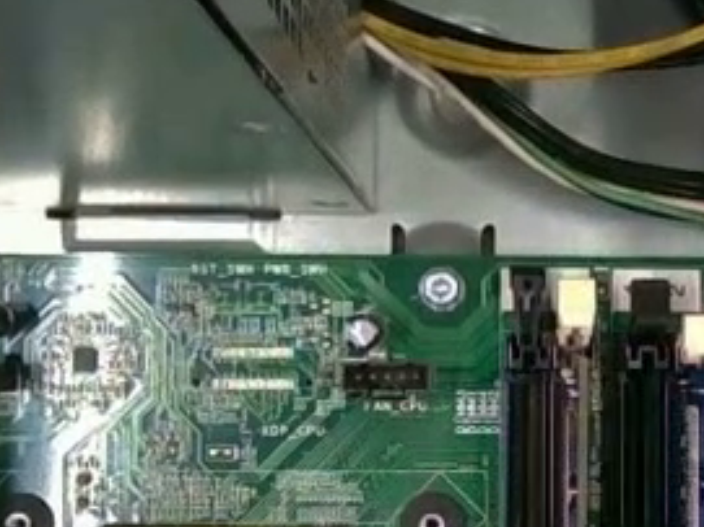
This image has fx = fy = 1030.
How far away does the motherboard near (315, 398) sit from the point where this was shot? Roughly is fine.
8 in

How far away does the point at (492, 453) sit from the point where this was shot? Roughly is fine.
7 in

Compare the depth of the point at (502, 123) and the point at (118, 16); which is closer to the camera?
the point at (118, 16)

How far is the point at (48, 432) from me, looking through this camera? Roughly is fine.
8 in

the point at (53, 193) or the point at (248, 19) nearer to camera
the point at (248, 19)

